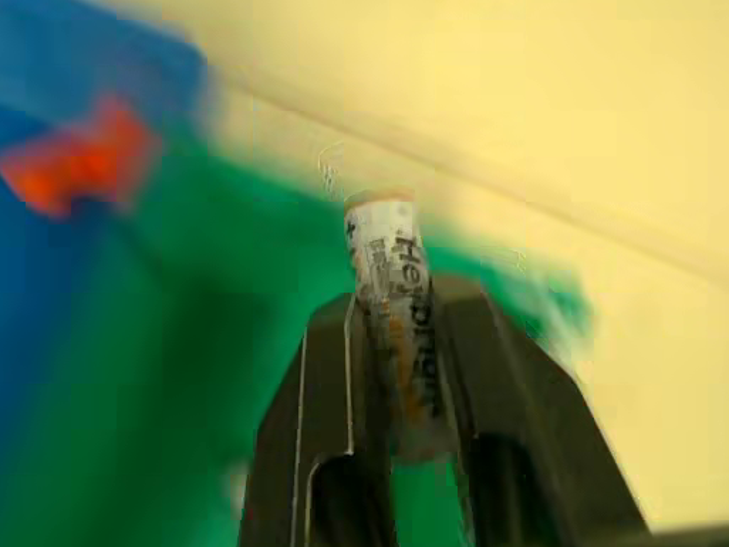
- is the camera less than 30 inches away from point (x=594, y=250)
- Yes.
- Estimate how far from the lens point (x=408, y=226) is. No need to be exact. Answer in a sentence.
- The range from the camera to point (x=408, y=226) is 4 inches.
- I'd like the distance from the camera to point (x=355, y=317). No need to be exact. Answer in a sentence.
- The distance between the lens and point (x=355, y=317) is 4 inches.
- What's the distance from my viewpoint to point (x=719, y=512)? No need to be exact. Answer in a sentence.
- From the viewpoint of this photo, point (x=719, y=512) is 11 inches away.
